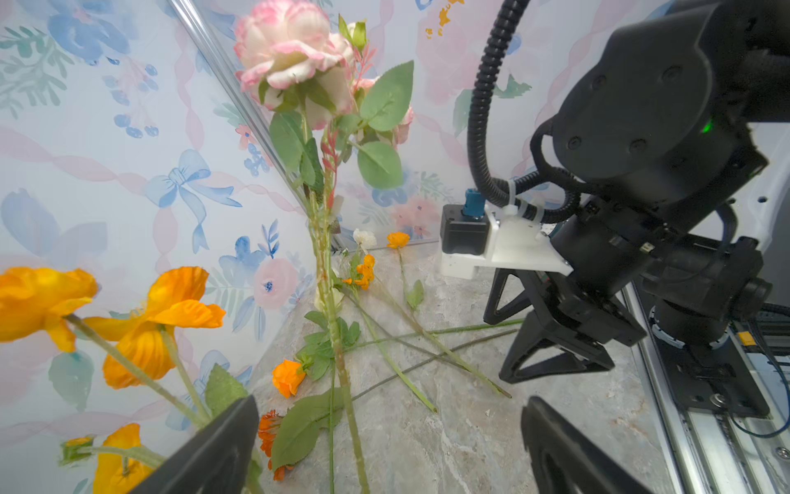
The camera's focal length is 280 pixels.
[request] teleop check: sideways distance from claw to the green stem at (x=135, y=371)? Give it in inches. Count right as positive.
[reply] -6
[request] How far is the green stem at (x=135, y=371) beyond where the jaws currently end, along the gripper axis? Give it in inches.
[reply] 2
